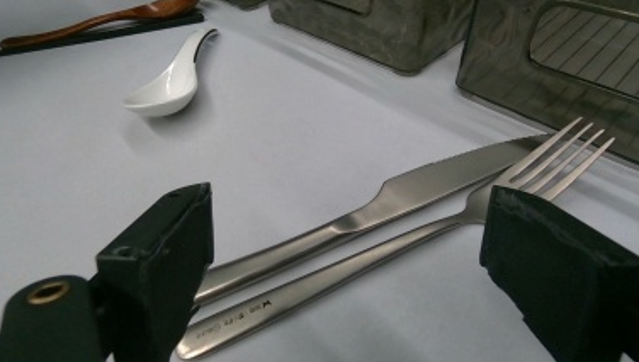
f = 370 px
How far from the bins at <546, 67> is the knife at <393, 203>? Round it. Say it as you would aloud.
ten centimetres
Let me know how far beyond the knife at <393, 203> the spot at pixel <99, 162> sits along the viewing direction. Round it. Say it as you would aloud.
four centimetres
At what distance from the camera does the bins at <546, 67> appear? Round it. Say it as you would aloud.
eighteen centimetres
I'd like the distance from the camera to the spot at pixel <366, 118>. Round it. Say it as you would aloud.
twenty-two centimetres
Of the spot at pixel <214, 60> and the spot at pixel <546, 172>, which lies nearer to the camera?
the spot at pixel <546, 172>
